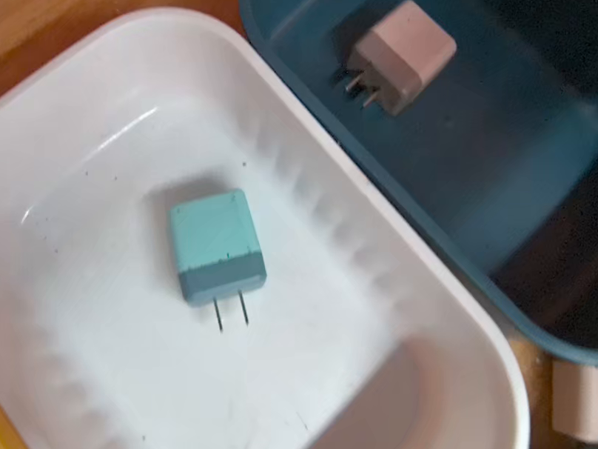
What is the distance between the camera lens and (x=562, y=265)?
285mm

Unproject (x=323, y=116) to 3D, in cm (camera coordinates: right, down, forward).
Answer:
(1.0, -4.5, 22.0)

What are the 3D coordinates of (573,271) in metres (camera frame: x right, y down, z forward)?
(0.146, 0.023, 0.285)

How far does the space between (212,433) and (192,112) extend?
0.16 meters

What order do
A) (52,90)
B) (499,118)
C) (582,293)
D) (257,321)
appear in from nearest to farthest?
(52,90)
(257,321)
(582,293)
(499,118)

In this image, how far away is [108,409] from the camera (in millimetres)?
237

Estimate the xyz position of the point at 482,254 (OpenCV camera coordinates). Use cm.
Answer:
(9.7, 1.5, 27.9)

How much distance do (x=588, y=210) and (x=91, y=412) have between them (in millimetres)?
282

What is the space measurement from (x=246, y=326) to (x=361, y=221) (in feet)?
0.26

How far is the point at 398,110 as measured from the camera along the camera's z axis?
28.6 cm

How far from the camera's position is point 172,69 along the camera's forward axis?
24.8 centimetres

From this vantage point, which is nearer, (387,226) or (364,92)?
(387,226)

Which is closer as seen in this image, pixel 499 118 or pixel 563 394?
pixel 563 394

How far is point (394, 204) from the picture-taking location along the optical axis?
22.2cm

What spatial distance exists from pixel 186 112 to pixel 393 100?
0.374 feet

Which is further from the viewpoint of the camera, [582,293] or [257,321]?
[582,293]

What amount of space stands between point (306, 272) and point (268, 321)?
1.23 inches

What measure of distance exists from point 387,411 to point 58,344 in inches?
6.54

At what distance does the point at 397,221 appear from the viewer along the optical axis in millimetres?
215

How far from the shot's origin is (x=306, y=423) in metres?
0.25

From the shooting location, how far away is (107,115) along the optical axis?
252mm

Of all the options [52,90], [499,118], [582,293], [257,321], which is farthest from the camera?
[499,118]

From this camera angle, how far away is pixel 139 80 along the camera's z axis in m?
0.25
